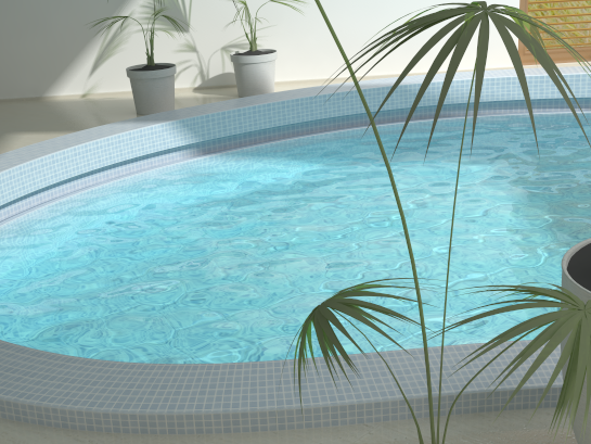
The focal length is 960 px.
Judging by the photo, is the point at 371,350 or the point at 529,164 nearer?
the point at 371,350

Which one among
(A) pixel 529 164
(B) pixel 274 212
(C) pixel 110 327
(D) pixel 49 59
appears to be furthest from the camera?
(D) pixel 49 59

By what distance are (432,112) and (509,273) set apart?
3734 mm

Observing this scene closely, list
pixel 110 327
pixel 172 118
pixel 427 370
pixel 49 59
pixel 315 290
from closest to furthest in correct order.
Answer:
pixel 427 370, pixel 110 327, pixel 315 290, pixel 172 118, pixel 49 59

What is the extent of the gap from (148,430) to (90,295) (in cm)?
198

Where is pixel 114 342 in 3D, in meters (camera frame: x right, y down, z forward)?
(-0.83, 0.55, 4.37)

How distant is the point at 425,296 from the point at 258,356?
3.23 feet

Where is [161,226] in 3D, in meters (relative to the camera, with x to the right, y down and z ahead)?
(-0.84, 0.03, 5.98)

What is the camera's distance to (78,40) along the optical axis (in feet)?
28.9

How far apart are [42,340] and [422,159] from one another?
362 cm

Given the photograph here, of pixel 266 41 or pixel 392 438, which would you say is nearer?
pixel 392 438

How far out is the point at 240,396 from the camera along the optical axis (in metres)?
3.11

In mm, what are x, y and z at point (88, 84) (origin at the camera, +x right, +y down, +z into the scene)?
(-1910, -1265, 8930)

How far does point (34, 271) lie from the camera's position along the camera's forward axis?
5.31m

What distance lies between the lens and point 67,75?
8.89m

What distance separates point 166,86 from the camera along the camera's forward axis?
793 cm

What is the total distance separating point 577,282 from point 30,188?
182 inches

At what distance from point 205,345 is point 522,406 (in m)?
1.65

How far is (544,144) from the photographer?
7399 mm

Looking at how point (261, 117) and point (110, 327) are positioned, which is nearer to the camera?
point (110, 327)

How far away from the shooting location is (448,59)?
904 centimetres

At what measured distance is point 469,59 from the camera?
9049 mm

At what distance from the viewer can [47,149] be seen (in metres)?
6.65
